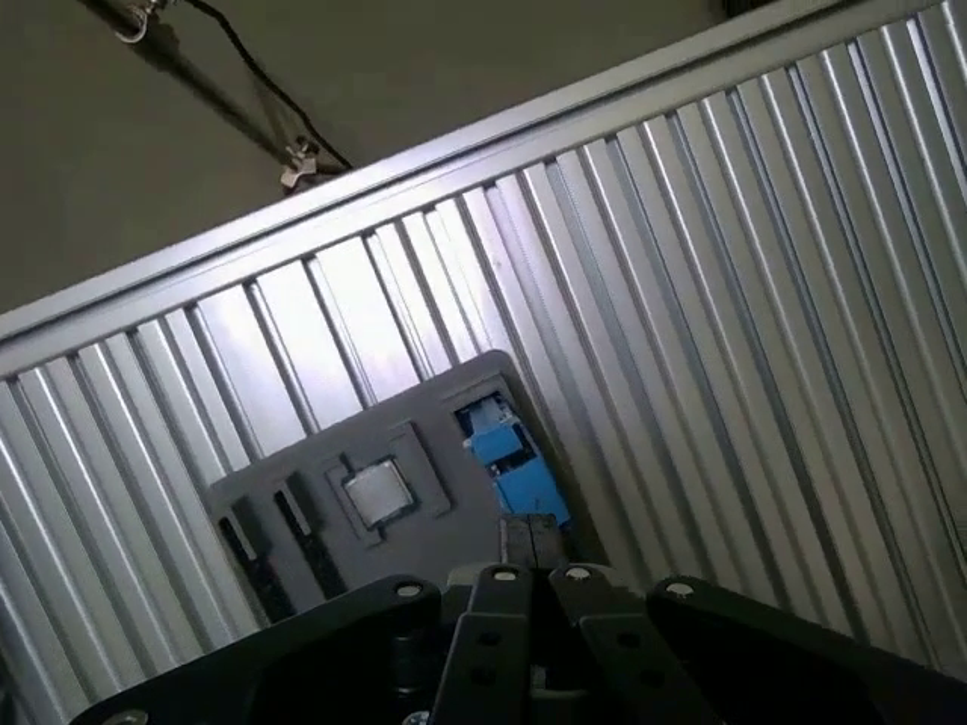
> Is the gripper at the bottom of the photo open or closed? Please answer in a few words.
Closed, or nearly closed
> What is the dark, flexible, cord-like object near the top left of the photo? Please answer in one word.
Cable
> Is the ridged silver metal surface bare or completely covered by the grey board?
The ridged metal surface is mostly bare, with the grey board covering only part of it.
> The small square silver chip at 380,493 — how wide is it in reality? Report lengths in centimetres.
3.4
